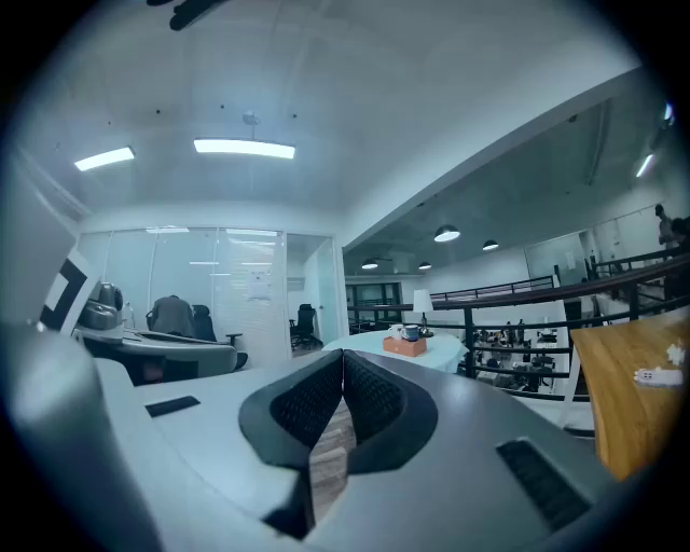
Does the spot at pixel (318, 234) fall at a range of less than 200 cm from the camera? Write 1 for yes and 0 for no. 0
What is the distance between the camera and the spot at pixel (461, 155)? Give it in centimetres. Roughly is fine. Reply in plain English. The spot at pixel (461, 155) is at a depth of 102 cm.
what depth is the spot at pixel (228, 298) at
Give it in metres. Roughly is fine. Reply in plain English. The spot at pixel (228, 298) has a depth from the camera of 2.05 m.
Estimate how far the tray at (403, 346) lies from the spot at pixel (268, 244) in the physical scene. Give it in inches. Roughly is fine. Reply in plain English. The spot at pixel (268, 244) and the tray at (403, 346) are 94 in apart.
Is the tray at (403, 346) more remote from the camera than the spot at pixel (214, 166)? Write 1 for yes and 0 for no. 0
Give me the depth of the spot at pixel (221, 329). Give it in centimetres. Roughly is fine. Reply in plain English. The spot at pixel (221, 329) lies at roughly 193 cm from the camera.
